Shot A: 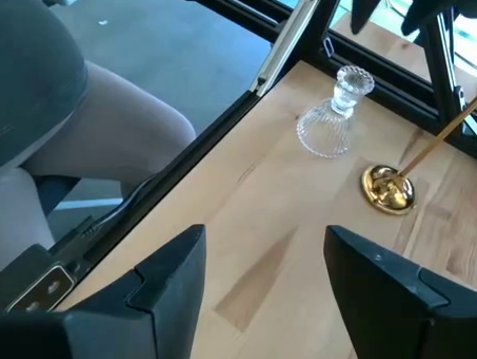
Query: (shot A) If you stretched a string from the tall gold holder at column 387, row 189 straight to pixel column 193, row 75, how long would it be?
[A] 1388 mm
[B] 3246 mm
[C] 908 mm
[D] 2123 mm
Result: [A] 1388 mm
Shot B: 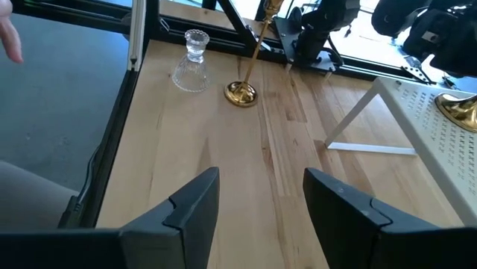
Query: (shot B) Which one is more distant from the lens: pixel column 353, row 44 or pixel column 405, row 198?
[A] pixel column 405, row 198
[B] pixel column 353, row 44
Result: [B] pixel column 353, row 44
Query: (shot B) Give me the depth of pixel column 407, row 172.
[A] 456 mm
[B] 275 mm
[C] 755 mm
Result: [A] 456 mm
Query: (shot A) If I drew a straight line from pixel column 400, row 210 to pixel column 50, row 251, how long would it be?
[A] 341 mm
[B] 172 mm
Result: [A] 341 mm
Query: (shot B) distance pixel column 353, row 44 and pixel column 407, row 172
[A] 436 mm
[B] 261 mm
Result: [A] 436 mm
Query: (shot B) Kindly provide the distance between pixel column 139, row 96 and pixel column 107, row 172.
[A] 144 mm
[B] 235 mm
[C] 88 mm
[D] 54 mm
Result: [A] 144 mm
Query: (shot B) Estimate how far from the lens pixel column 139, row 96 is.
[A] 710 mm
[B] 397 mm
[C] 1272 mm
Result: [B] 397 mm
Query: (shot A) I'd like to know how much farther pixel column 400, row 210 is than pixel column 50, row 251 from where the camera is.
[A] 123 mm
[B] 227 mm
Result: [A] 123 mm
